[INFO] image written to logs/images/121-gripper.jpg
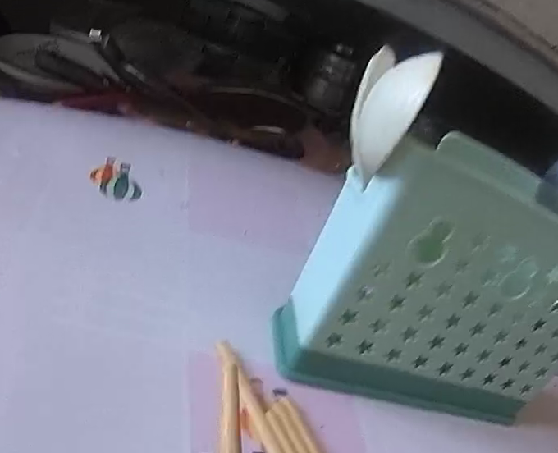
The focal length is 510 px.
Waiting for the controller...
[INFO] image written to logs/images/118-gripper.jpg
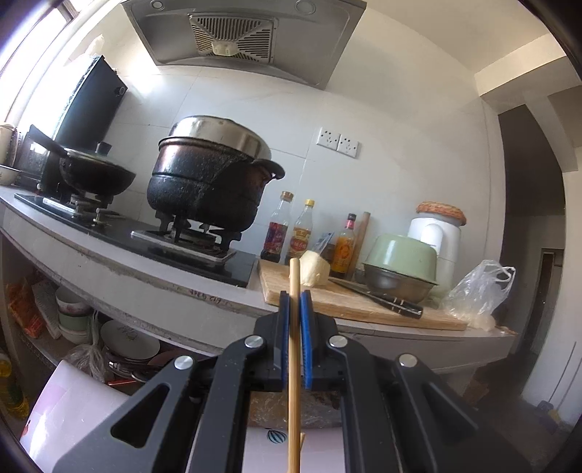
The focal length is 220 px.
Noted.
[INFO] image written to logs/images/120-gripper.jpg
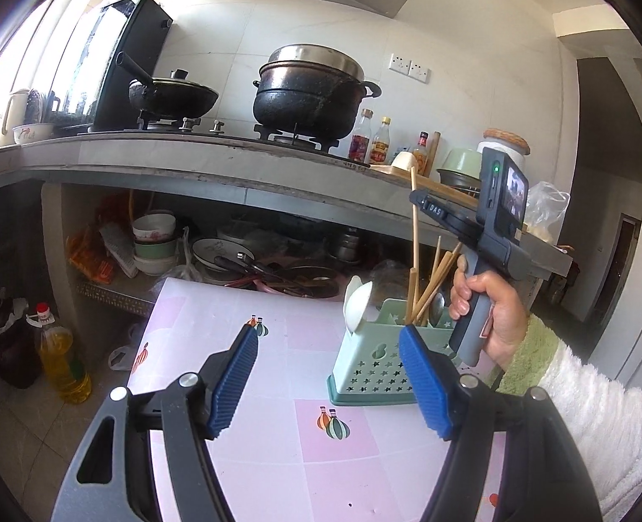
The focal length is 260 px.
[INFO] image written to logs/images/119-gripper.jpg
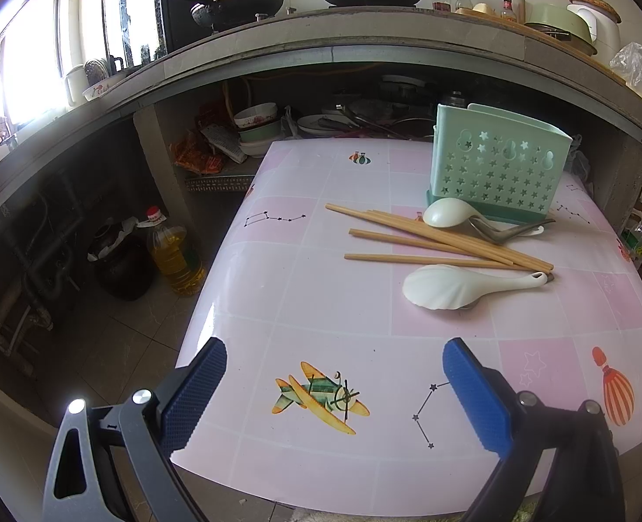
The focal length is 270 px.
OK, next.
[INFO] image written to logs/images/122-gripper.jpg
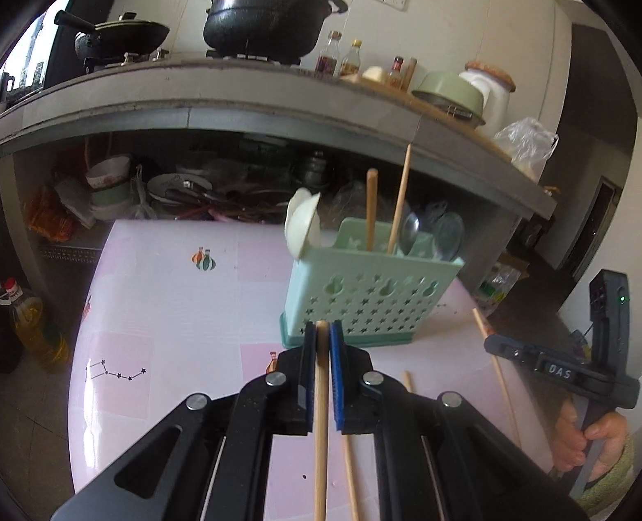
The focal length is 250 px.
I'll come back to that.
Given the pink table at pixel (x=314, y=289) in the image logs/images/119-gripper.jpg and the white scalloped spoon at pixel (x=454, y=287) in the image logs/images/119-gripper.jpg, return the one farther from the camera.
When the pink table at pixel (x=314, y=289) in the image logs/images/119-gripper.jpg and the white scalloped spoon at pixel (x=454, y=287) in the image logs/images/119-gripper.jpg are compared by camera distance, the farther is the pink table.
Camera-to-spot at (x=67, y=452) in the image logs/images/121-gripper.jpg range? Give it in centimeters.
The depth of the spot at (x=67, y=452) in the image logs/images/121-gripper.jpg is 17.1 cm.
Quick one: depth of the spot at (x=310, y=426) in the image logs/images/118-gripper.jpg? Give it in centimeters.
The spot at (x=310, y=426) in the image logs/images/118-gripper.jpg lies at roughly 37.2 cm from the camera.
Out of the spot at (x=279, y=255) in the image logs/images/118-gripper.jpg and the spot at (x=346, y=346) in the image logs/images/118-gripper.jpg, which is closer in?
Out of the spot at (x=279, y=255) in the image logs/images/118-gripper.jpg and the spot at (x=346, y=346) in the image logs/images/118-gripper.jpg, closest to the camera is the spot at (x=346, y=346) in the image logs/images/118-gripper.jpg.
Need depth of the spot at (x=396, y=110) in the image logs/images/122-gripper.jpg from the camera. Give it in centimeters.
From where the picture was taken, the spot at (x=396, y=110) in the image logs/images/122-gripper.jpg is about 34.0 cm away.
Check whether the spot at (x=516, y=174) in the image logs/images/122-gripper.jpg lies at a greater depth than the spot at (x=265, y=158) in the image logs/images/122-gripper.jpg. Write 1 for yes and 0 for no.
0
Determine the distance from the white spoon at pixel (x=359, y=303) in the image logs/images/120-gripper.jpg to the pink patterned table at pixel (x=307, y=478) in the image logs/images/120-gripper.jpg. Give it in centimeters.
A string stretched from the white spoon at pixel (x=359, y=303) in the image logs/images/120-gripper.jpg to the pink patterned table at pixel (x=307, y=478) in the image logs/images/120-gripper.jpg would measure 20.2 cm.
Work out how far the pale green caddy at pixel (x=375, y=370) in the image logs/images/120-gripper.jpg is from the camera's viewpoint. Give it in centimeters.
The distance between the lens and the pale green caddy at pixel (x=375, y=370) in the image logs/images/120-gripper.jpg is 29.3 cm.
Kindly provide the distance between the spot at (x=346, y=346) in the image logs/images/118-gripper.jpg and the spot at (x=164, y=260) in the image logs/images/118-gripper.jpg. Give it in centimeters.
Taking depth into account, the spot at (x=346, y=346) in the image logs/images/118-gripper.jpg and the spot at (x=164, y=260) in the image logs/images/118-gripper.jpg are 30.9 cm apart.
